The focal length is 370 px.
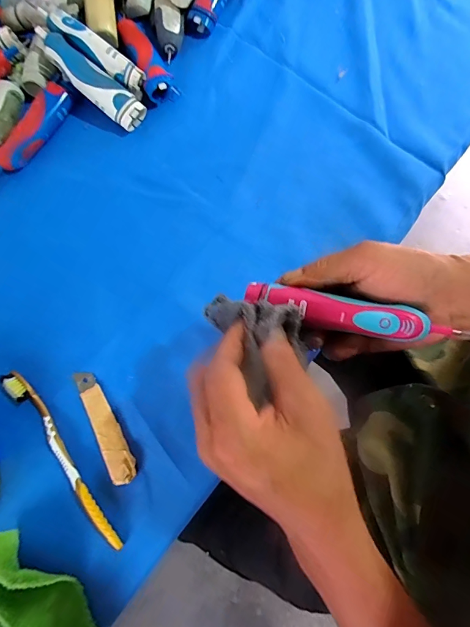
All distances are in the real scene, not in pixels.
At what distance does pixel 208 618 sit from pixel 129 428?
2.458 feet

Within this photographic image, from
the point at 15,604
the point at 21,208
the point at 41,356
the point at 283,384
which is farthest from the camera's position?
the point at 21,208

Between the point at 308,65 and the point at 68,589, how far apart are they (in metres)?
0.583

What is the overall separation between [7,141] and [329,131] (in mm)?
361

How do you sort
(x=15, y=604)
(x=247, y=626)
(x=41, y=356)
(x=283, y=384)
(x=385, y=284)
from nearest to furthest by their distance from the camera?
(x=283, y=384) → (x=385, y=284) → (x=15, y=604) → (x=41, y=356) → (x=247, y=626)

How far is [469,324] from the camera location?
270 millimetres

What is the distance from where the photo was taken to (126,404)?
349 mm

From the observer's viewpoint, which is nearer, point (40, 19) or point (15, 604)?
point (15, 604)

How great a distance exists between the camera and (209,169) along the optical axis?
41.0cm

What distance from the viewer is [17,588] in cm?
28.4

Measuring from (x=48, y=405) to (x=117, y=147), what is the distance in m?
0.289

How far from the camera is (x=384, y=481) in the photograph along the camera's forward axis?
34.7 centimetres

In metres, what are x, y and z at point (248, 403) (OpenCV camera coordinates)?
(0.007, 0.050, 0.209)

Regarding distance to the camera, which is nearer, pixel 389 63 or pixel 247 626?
pixel 389 63

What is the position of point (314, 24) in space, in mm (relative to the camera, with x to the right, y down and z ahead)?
(97, -355, 457)

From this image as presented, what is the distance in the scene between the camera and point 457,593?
0.947ft

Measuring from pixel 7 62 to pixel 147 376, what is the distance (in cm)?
38.3

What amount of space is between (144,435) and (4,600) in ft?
0.509

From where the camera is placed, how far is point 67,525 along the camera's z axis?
321mm

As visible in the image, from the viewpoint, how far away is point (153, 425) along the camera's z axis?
344mm

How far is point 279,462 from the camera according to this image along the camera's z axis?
20.0 cm

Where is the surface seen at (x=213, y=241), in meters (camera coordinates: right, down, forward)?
(-0.022, -0.074, 0.385)

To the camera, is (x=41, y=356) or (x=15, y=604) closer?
(x=15, y=604)
